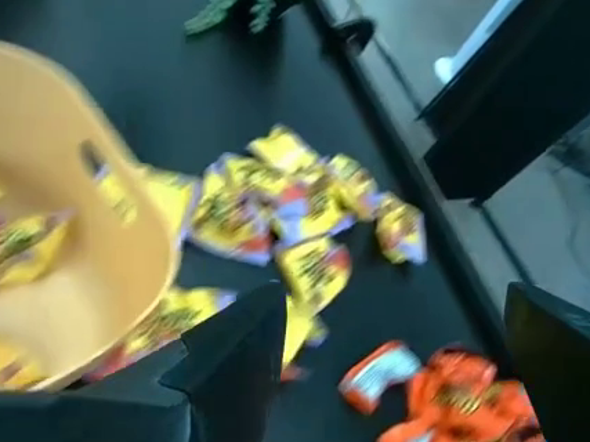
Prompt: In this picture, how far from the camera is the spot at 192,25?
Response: Approx. 52 cm

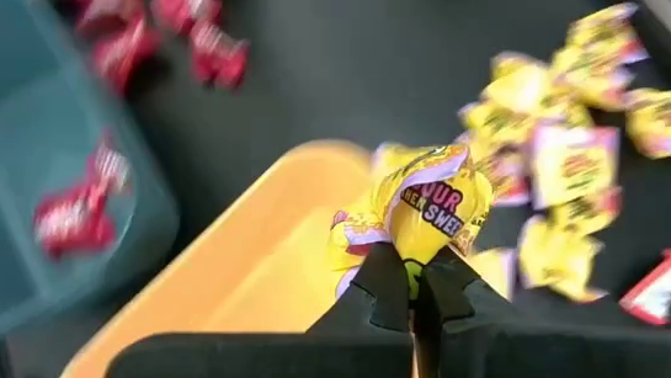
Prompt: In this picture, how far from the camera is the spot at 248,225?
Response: Approx. 31 cm

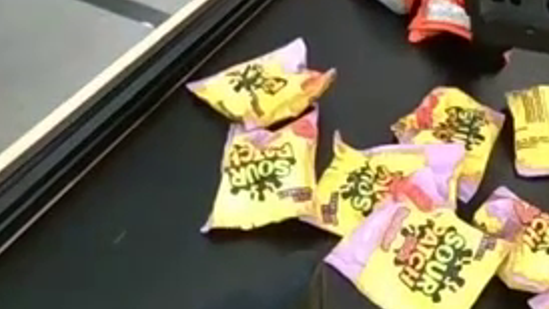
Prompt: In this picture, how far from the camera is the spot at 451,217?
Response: Approx. 32 cm

